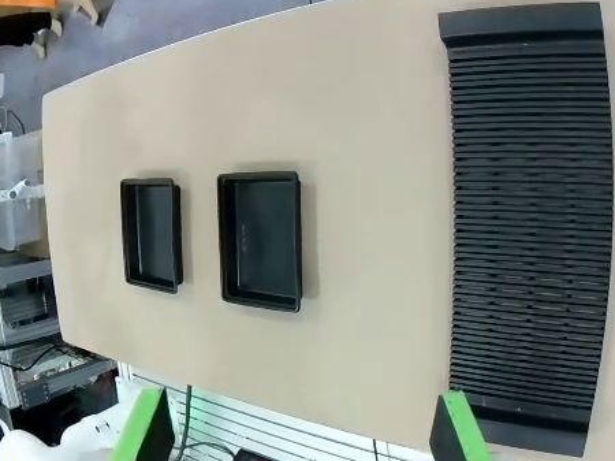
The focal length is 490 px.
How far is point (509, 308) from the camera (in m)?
0.506
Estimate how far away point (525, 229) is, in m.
0.482
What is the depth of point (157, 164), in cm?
81.0
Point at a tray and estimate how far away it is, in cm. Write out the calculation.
Position in the image: (260, 204)
Edges: (258, 172), (262, 306)
Size in the image = sqrt((262 - 258)^2 + (306 - 172)^2) = 134 px
Real size: about 18.8 cm
Distance from the camera = focal length * real size / size in the image = 490 * 18.8 / 134 = 68.7 cm
